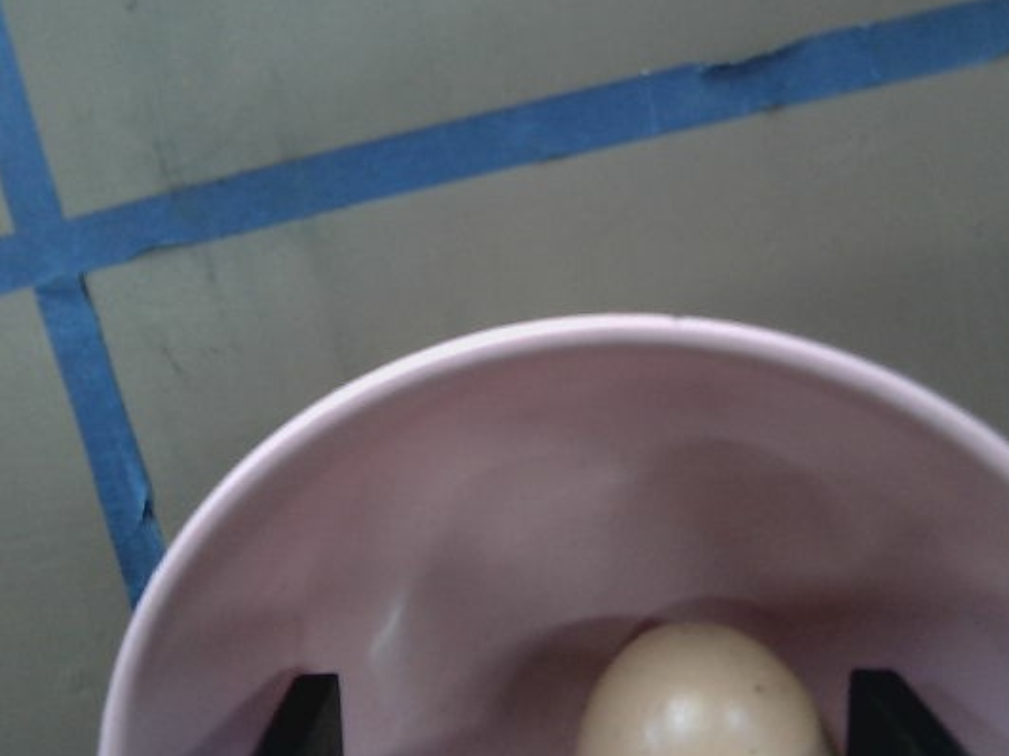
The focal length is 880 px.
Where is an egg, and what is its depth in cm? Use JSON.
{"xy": [700, 739], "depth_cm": 12.8}
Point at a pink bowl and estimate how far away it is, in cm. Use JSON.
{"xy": [460, 530], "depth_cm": 15.3}
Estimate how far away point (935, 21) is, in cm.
14.0
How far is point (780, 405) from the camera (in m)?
0.13
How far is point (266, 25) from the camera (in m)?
0.15
